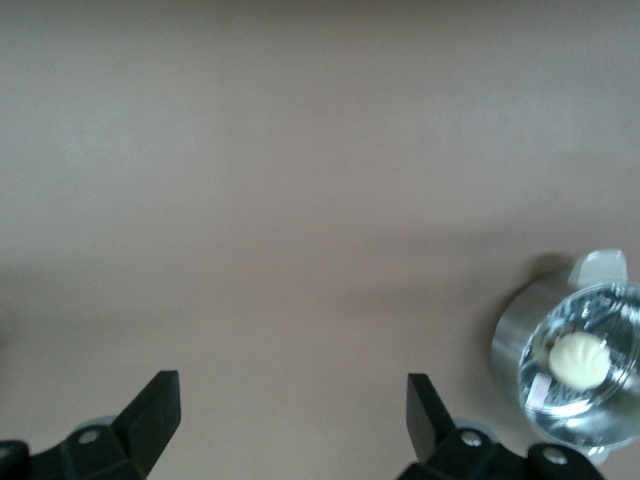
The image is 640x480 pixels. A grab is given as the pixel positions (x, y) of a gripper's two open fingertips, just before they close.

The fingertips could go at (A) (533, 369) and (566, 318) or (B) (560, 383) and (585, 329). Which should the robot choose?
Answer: B

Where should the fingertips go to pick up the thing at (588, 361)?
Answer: [[556, 382], [593, 333]]

